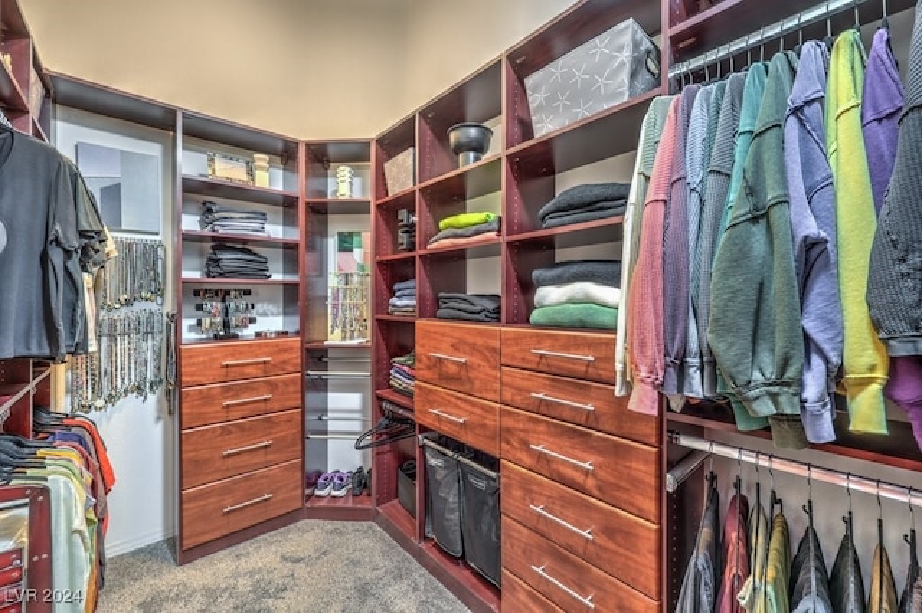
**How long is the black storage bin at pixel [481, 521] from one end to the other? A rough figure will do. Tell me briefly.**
It comes to about 0.5 m.

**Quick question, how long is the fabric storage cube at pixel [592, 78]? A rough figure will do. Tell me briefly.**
Looks like 0.5 m.

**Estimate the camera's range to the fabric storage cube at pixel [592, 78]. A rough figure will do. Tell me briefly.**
It's 1.7 m away.

